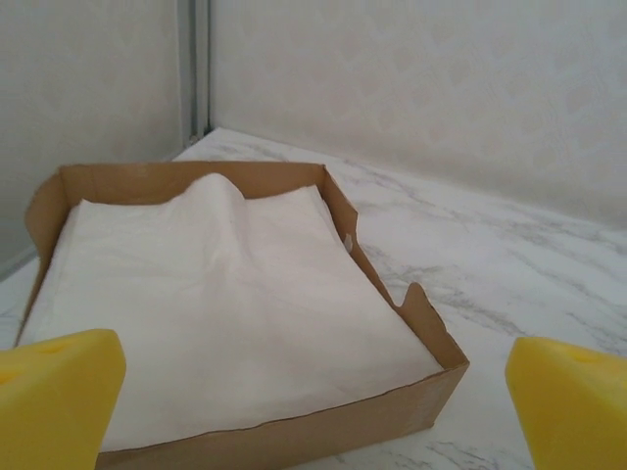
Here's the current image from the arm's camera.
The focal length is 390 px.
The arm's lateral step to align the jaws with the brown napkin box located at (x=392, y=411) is 4 cm right.
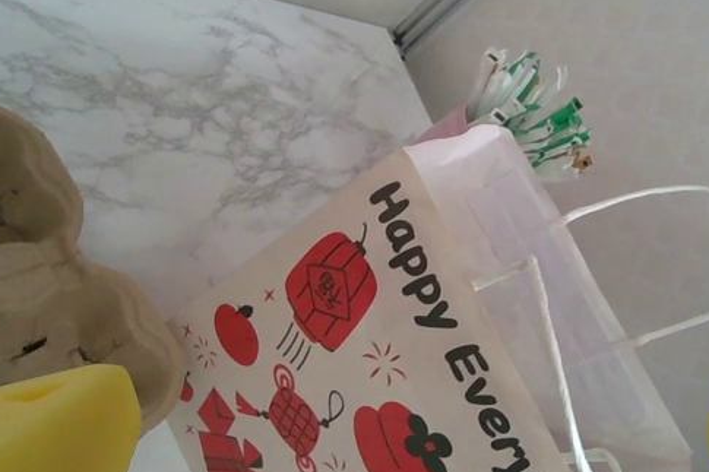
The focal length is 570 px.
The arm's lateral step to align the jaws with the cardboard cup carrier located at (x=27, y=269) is 21 cm left.
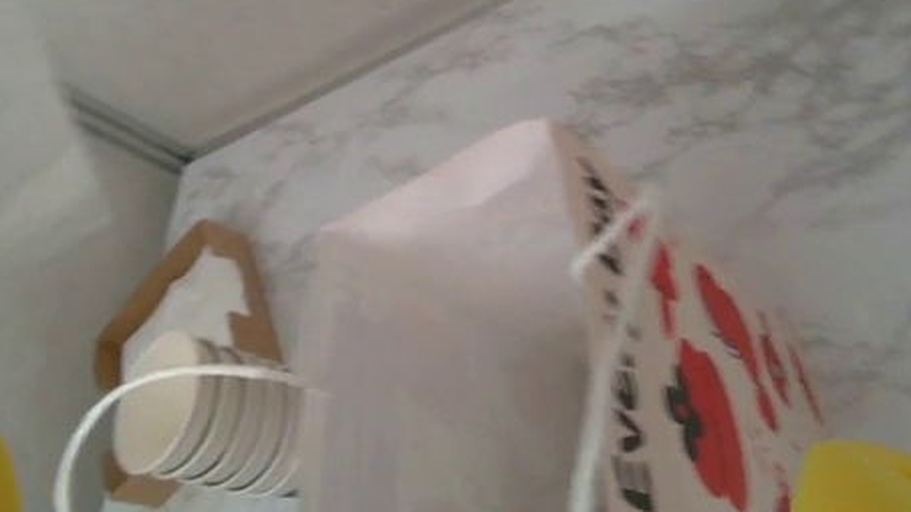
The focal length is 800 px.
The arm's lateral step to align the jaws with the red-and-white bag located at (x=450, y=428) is 2 cm right.
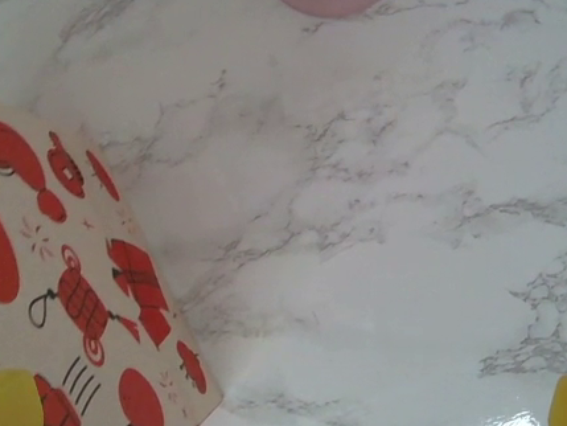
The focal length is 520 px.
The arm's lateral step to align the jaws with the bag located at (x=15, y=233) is 13 cm left.
